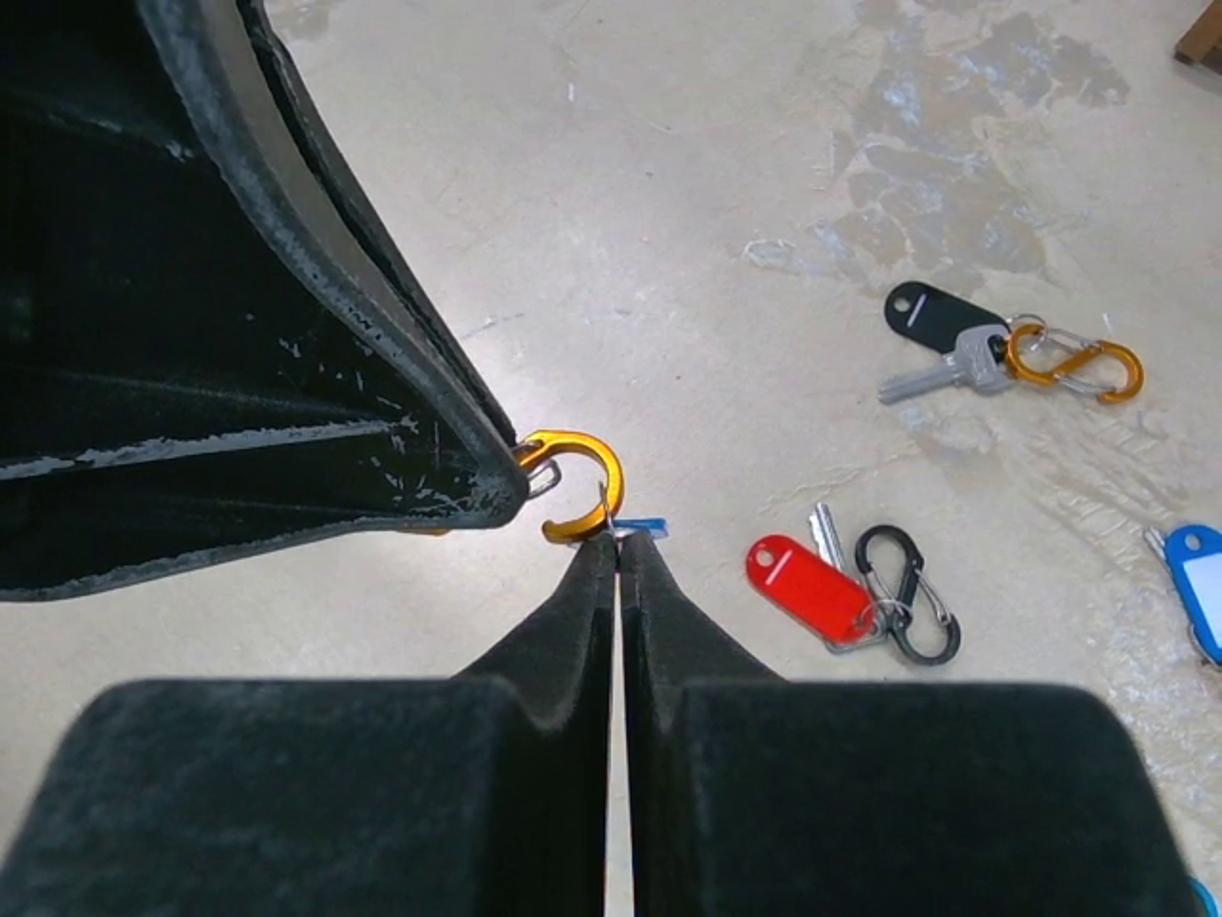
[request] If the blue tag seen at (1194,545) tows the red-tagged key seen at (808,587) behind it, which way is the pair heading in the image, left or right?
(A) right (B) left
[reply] A
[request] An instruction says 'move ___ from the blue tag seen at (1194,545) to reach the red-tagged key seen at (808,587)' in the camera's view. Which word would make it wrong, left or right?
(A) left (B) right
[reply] B
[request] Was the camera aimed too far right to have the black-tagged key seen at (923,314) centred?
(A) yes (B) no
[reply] B
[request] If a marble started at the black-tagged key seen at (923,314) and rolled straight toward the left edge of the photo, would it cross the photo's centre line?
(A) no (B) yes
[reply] B
